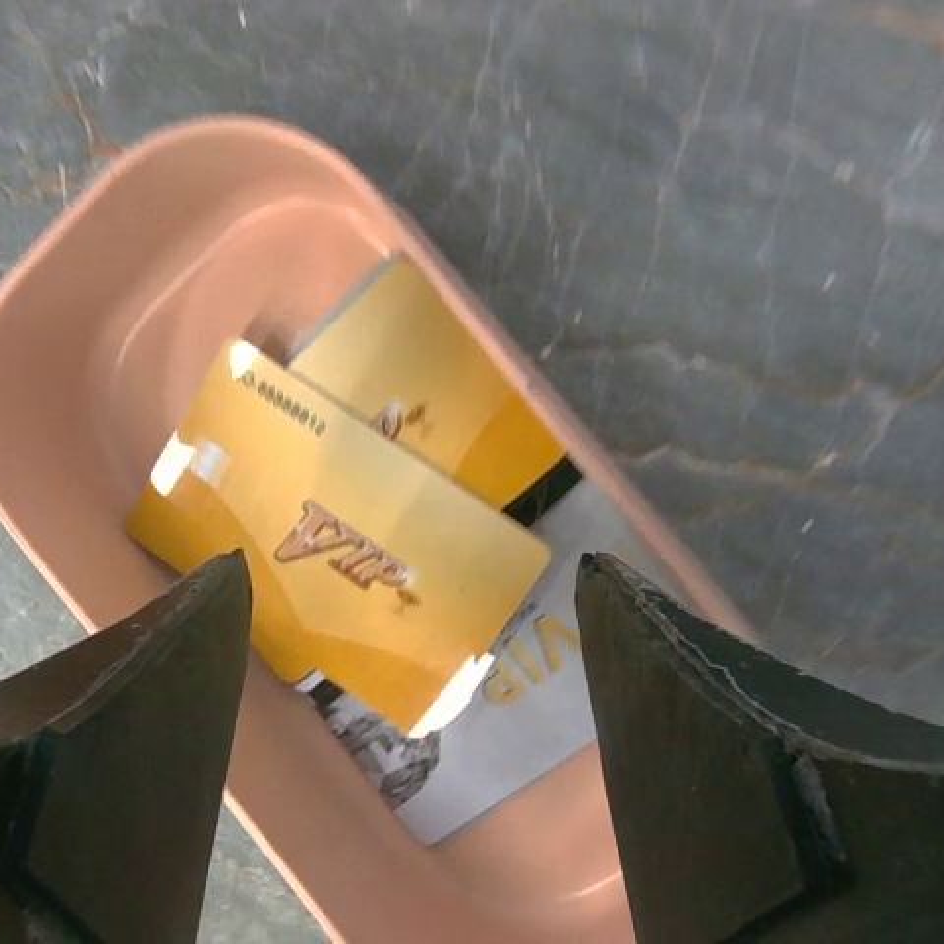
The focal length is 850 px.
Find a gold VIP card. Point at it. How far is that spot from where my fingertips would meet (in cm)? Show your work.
Where the fingertips would meet: at (411, 570), depth ~ 15.0 cm
Gold VIP card: at (398, 569), depth ~ 18.7 cm
Ahead = object depth - fingertip depth = 18.7 - 15.0 = 3.7 cm
Right of the fingertips ~ -0.3 cm
Down from the fingertips ~ 0.4 cm
Total distance = sqrt(ahead**2 + right**2 + down**2) = sqrt(3.7**2 + (-0.3)**2 + 0.4**2) = 3.7 cm
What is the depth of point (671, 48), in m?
0.17
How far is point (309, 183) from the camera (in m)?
0.18
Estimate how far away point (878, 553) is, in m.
0.18
